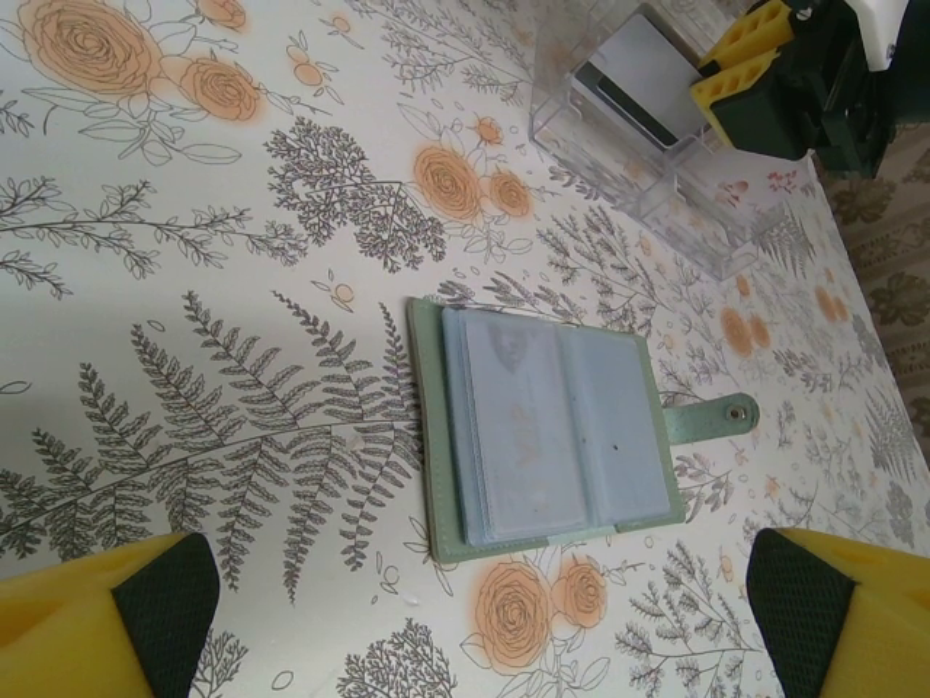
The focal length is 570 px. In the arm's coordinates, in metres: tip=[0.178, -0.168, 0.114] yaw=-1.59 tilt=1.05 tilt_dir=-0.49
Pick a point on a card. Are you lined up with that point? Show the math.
Card: at (640, 66)
Spot straight below the gripper: (263, 582)
Offset right in the image: about 0.156 m
Offset up in the image: about 0.278 m
Image right, in the arm's axes = (cos(yaw), sin(yaw)) = (cos(-1.59), sin(-1.59)) = (-0.019, -1.000)
Image up, in the arm's axes = (-sin(yaw), cos(yaw)) = (1.000, -0.019)
Move = offset right * image right + offset up * image up = 0.156 * (-0.019, -1.000) + 0.278 * (1.000, -0.019) = (0.275, -0.161) m
Target = tip + move = (0.178, -0.168) + (0.275, -0.161) = (0.453, -0.329) m
Distance to move = sqrt(0.275^2 + (-0.161)^2) = 0.319 m
Lined up (within 0.02 m)? 0.319 >= 0.02, so no
